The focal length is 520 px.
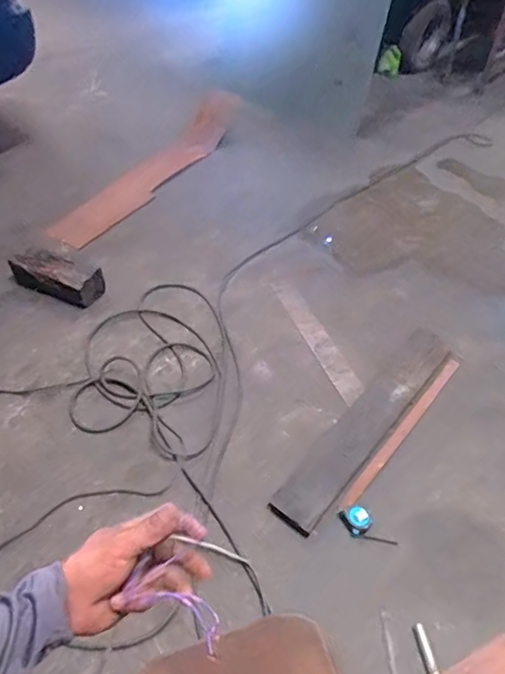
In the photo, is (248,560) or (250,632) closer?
(250,632)

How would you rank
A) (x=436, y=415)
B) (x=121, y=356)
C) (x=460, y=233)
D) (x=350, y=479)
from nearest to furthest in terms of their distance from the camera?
(x=350, y=479) → (x=436, y=415) → (x=121, y=356) → (x=460, y=233)

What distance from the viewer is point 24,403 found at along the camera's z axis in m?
1.919

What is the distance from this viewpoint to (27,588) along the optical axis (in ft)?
1.445

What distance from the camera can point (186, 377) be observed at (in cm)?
197.0

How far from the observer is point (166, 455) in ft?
5.636

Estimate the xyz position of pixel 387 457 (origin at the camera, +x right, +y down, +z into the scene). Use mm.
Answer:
(450, 400, 1727)

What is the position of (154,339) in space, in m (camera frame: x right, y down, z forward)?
(-0.398, 0.010, 2.103)

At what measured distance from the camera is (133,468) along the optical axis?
5.590 ft

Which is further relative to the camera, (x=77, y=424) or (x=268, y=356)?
(x=268, y=356)

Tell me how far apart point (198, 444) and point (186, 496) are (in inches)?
7.69

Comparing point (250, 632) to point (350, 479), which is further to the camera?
point (350, 479)

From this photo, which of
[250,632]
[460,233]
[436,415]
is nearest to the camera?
[250,632]

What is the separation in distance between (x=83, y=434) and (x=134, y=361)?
1.231ft

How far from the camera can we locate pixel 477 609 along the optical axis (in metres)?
1.387

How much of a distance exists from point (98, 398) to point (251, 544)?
0.778m

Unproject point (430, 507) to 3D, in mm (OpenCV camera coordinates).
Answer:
(547, 521, 1590)

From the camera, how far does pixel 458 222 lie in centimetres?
253.2

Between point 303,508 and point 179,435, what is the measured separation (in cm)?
48.2

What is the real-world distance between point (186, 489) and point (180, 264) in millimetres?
1088

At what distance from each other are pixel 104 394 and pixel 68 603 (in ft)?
4.927

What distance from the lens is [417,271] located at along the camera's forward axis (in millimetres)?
2403

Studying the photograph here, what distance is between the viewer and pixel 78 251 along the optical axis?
261.0cm
